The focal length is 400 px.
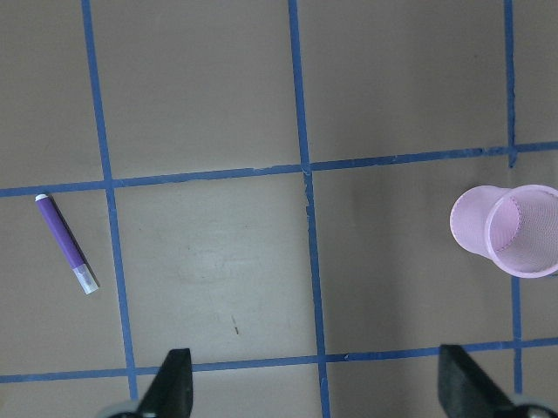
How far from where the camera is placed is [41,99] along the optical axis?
48.5cm

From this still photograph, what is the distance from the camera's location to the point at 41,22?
1.563 ft

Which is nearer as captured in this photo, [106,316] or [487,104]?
[487,104]

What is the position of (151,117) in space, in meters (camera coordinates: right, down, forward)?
(-0.155, -0.111, 0.483)

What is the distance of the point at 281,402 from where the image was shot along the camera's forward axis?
513mm

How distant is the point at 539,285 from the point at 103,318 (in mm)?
539

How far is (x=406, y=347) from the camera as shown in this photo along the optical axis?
501 mm

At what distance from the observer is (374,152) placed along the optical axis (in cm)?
48.0

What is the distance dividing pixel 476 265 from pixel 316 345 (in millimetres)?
218

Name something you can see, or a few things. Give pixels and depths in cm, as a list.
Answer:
- purple pen [66,243]: 49.6 cm

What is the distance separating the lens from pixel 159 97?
0.481 meters

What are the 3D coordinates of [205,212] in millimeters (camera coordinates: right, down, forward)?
(-93, 3, 492)

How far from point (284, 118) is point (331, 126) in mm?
56

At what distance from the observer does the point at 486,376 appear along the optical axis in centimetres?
12.1

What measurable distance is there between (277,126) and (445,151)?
201mm

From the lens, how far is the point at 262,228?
492 mm
